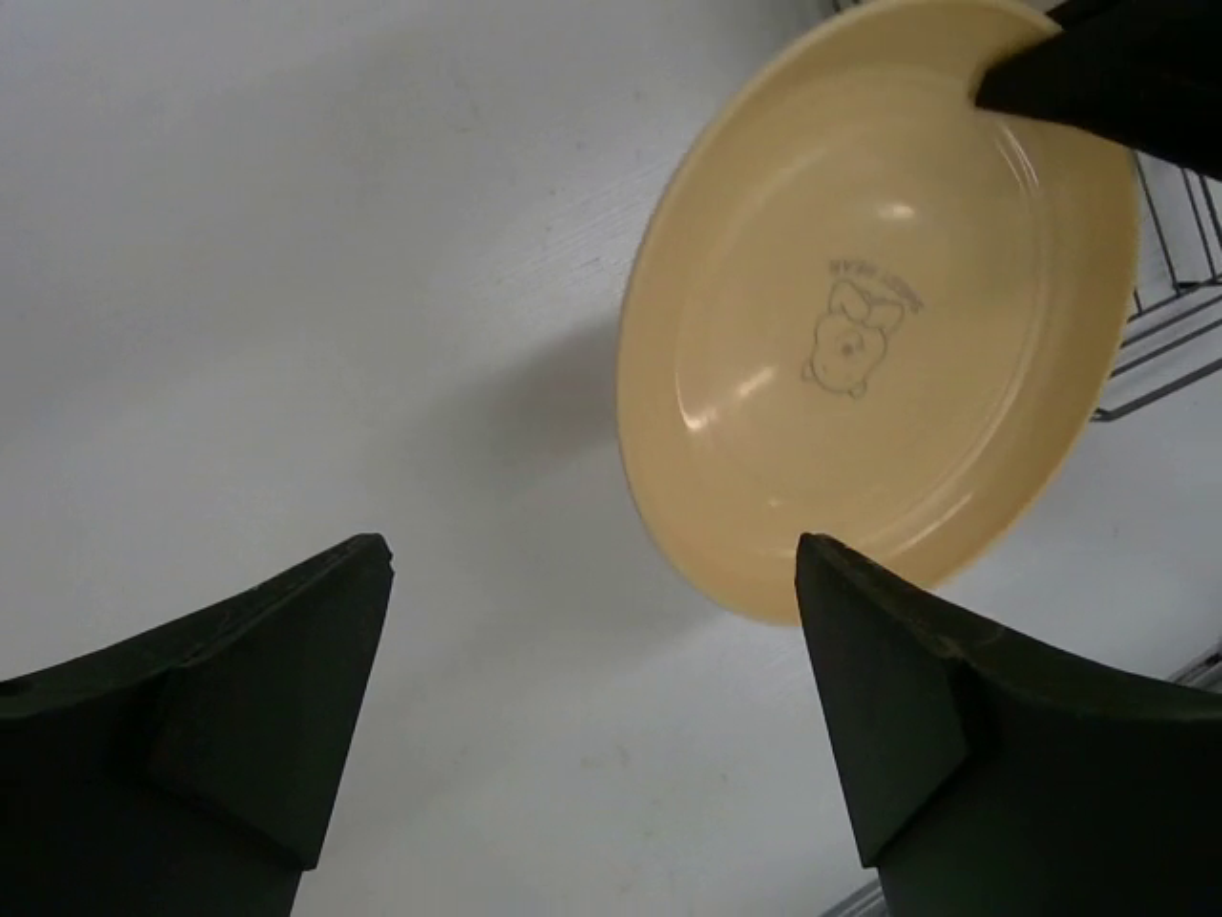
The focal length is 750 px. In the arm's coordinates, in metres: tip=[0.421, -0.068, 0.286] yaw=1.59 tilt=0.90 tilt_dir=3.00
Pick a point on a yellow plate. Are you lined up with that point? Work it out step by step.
Yellow plate: at (875, 306)
Going straight down, the gripper lands at: (512, 497)
Offset right in the picture ≈ 0.110 m
Offset up in the picture ≈ 0.070 m
Picture right, in the arm's axes = (cos(yaw), sin(yaw)) = (cos(1.59), sin(1.59)) = (-0.019, 1.000)
Picture up, in the arm's axes = (-sin(yaw), cos(yaw)) = (-1.000, -0.019)
Move = offset right × picture right + offset up × picture up = 0.110 × (-0.019, 1.000) + 0.070 × (-1.000, -0.019) = (-0.072, 0.109) m
New position = tip + move = (0.421, -0.068) + (-0.072, 0.109) = (0.349, 0.041) m
Distance to move = √((-0.072)² + 0.109²) = 0.131 m
Lined up (within 0.02 m)? 0.131 ≥ 0.02, so no
